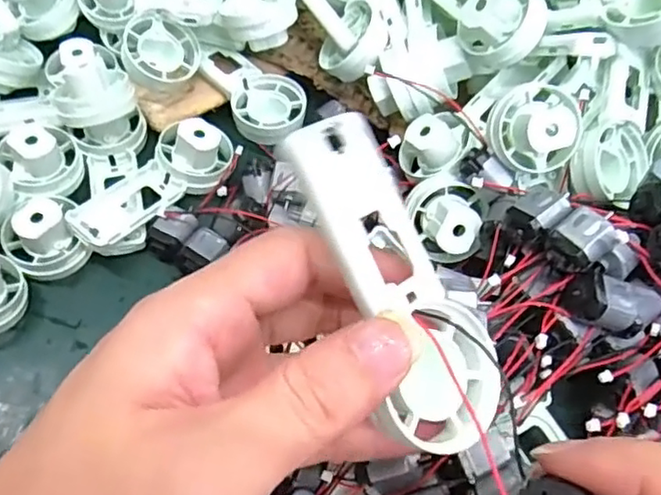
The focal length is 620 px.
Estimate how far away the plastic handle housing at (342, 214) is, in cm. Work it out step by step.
Opposite edges: (337, 114), (458, 453)
Real size ≈ 9.6 cm
Size in the image = √((458 - 337)² + (453 - 114)²) = 360 px
Depth = focal length × real size / size in the image = 620 × 9.6 / 360 = 16.5 cm
